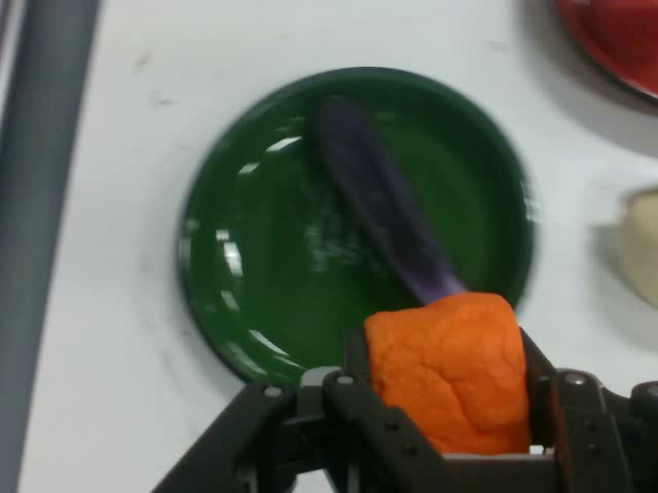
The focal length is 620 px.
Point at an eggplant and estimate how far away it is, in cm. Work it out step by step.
Position in the image: (386, 204)
Edge pixels: (357, 219), (410, 187)
Size in pixels = √((410 − 357)² + (219 − 187)²) = 62 px
Actual size ≈ 3.6 cm
Depth = focal length × actual size ÷ size in pixels = 620 × 3.6 ÷ 62 = 36.0 cm
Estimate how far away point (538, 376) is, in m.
0.146
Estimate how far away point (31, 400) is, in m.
0.408
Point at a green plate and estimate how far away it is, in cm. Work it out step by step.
Position in the image: (235, 308)
Edge pixels: (179, 273), (516, 155)
Size in pixels = √((516 − 179)² + (273 − 155)²) = 357 px
Actual size ≈ 21.4 cm
Depth = focal length × actual size ÷ size in pixels = 620 × 21.4 ÷ 357 = 37.2 cm
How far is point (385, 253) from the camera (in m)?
0.362
